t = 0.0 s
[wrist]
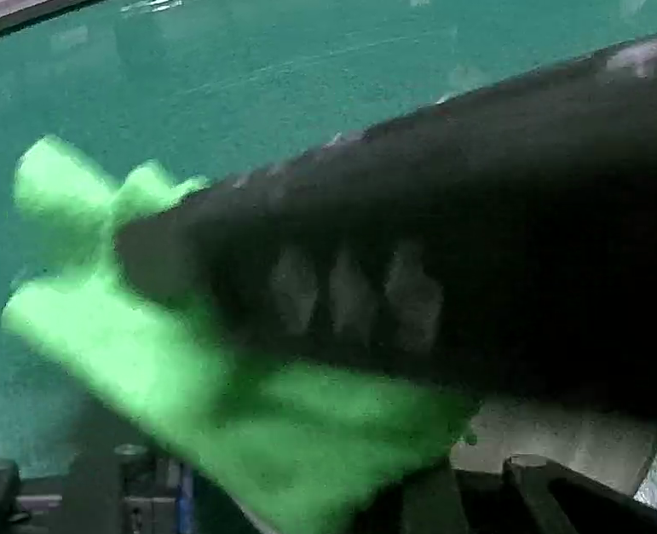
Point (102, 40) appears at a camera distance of 0.31 metres.
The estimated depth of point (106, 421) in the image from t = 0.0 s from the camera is 0.18 metres.
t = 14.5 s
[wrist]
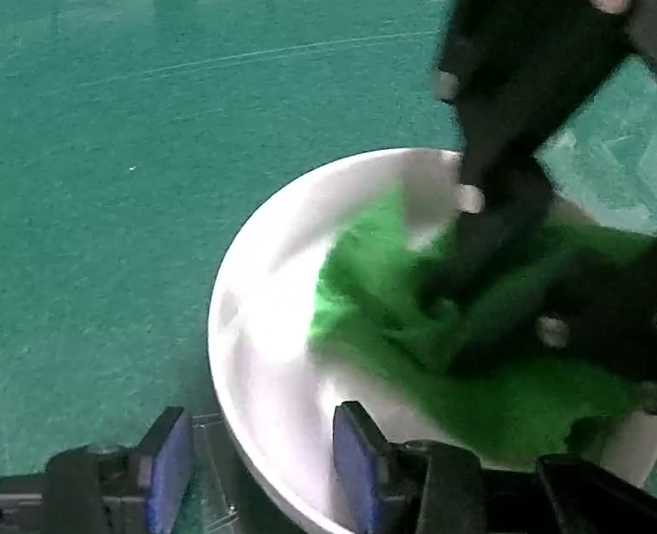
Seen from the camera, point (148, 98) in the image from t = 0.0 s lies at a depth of 0.28 metres.
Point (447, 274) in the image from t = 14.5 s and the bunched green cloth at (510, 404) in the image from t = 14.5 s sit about 0.04 metres from each other.
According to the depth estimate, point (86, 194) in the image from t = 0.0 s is 0.13 metres from the camera.
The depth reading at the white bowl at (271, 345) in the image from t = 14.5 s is 0.16 metres.
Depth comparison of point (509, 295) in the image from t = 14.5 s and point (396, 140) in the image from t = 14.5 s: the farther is point (396, 140) in the image from t = 14.5 s.
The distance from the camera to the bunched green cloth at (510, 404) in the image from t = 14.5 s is 0.16 metres.
